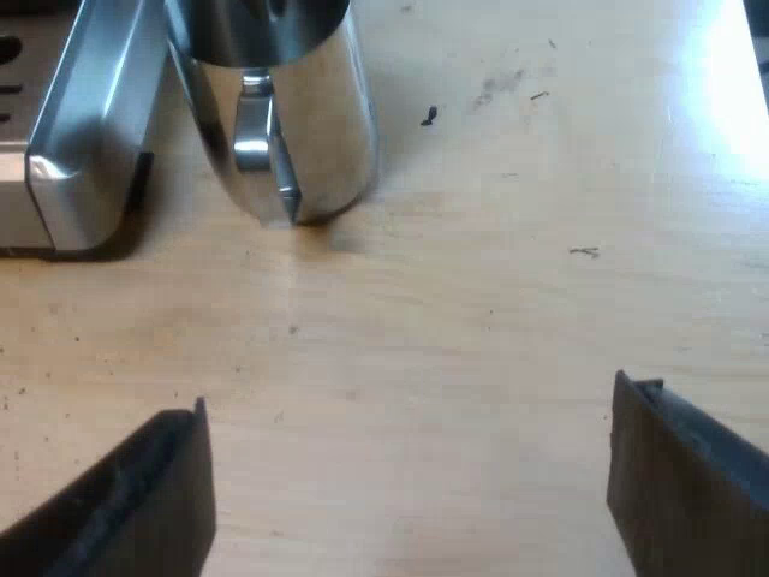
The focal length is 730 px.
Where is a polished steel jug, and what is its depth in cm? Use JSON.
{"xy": [270, 69], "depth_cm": 26.4}
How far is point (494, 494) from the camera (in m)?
0.271
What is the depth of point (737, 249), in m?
0.320
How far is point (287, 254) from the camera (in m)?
0.332
